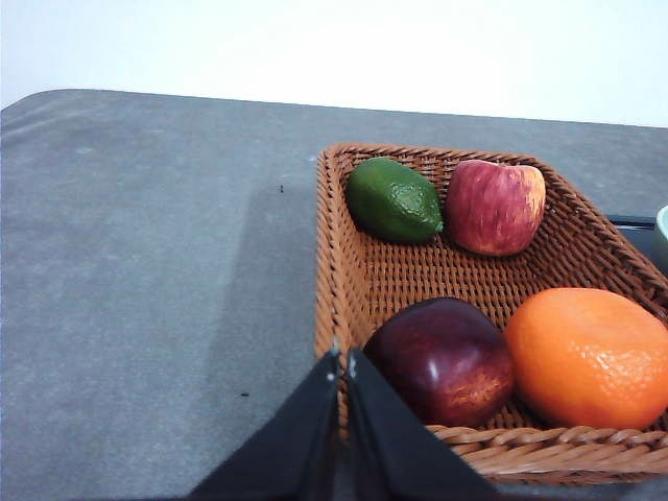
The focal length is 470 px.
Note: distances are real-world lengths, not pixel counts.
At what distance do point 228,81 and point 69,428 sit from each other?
561mm

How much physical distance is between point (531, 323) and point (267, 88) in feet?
1.884

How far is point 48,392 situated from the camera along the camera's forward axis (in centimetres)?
24.8

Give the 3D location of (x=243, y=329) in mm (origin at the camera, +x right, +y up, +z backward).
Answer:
(-66, -50, -300)

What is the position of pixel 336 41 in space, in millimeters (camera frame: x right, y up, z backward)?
(-15, 290, -662)

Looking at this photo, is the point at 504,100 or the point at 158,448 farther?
the point at 504,100

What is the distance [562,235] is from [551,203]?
0.034 m

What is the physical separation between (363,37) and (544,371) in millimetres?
571

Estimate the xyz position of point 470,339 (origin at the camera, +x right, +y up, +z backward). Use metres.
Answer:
(0.053, -0.039, -0.206)

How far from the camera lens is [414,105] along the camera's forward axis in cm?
71.7

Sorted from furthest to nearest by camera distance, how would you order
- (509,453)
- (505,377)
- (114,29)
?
1. (114,29)
2. (505,377)
3. (509,453)

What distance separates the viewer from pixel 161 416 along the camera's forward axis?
0.795ft

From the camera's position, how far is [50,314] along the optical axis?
296mm

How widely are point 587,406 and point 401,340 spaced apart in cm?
8.4

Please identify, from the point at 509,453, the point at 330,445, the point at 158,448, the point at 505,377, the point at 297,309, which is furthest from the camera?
the point at 297,309

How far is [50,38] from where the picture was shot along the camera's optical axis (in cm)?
64.3

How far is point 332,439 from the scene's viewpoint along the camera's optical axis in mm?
98

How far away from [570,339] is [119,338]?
0.247 metres

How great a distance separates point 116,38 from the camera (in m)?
0.647

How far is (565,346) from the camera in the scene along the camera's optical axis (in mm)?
213

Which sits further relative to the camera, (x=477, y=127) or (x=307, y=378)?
(x=477, y=127)

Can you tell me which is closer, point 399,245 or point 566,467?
point 566,467

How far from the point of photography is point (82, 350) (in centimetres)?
27.5
